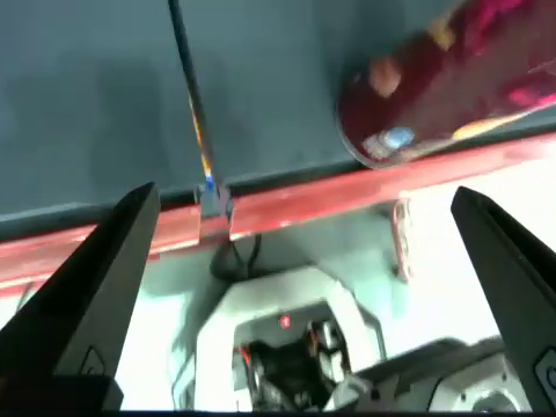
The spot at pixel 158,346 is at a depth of 103.8 cm.
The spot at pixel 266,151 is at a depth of 22.6 cm.
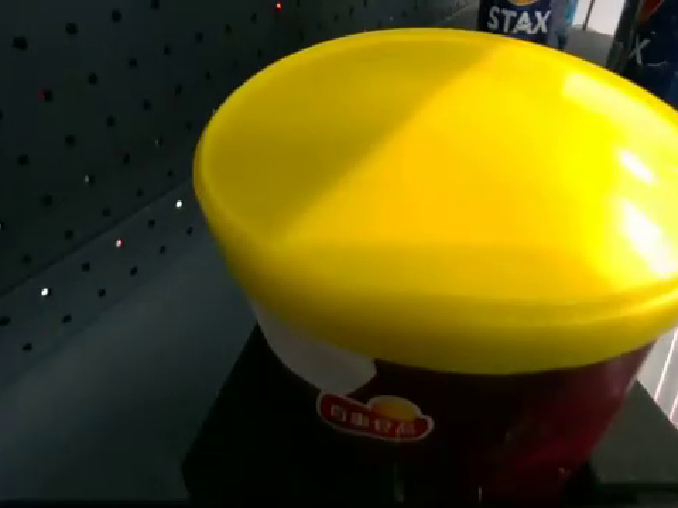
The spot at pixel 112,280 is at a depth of 31.6 cm.
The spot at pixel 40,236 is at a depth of 27.3 cm.
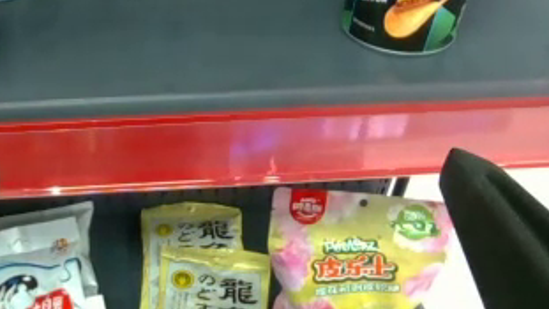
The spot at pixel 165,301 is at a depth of 66.8 cm.
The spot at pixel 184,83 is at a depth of 31.3 cm.
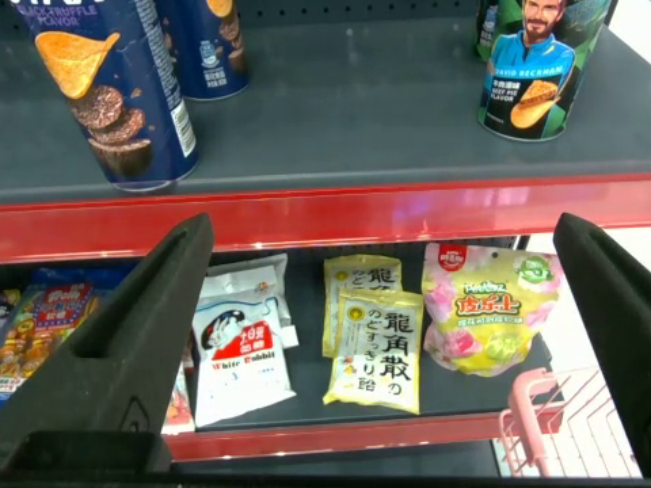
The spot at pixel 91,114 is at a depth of 26.3 cm.
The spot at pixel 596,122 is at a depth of 34.6 cm.
